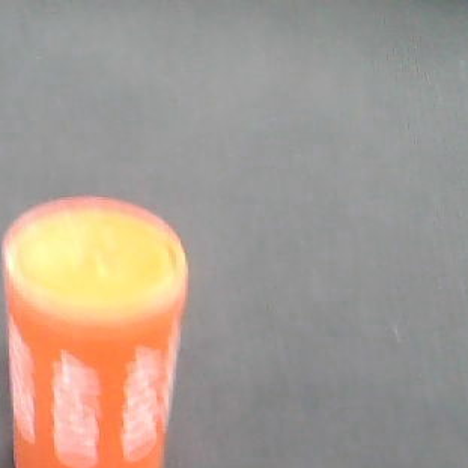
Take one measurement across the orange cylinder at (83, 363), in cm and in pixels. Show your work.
True span ≈ 3.9 cm
Edge pixels: (11, 368), (175, 359)
Span in pixels = √((175 - 11)² + (368 - 359)²) = 164 px
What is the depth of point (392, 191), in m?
0.357
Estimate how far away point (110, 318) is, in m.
0.148
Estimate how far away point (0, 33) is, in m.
0.449
